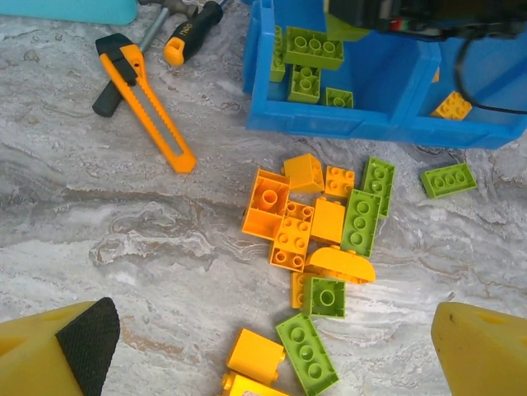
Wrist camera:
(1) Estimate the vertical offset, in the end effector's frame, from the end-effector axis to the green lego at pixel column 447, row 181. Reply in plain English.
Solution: The gripper's vertical error to the green lego at pixel column 447, row 181, expressed in its own frame, is 7.1 cm down.
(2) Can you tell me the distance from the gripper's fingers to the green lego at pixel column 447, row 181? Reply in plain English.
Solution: From the end effector fingertips to the green lego at pixel column 447, row 181 it is 35.5 cm.
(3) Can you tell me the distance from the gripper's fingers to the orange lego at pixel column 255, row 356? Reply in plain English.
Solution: From the end effector fingertips to the orange lego at pixel column 255, row 356 it is 19.4 cm.
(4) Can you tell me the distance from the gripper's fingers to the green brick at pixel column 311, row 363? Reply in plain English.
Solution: From the end effector fingertips to the green brick at pixel column 311, row 363 it is 21.5 cm.
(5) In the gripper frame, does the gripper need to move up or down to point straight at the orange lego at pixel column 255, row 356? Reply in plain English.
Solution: For pointing at the orange lego at pixel column 255, row 356, the required vertical shift in the gripper's own frame is down.
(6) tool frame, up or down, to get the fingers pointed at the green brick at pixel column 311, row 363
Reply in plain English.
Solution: To aim directly at the green brick at pixel column 311, row 363, the end effector must shift, in its own frame, down.
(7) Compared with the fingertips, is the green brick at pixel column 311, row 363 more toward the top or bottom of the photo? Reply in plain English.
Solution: The green brick at pixel column 311, row 363 is nearer the bottom of the photo than the fingertips.
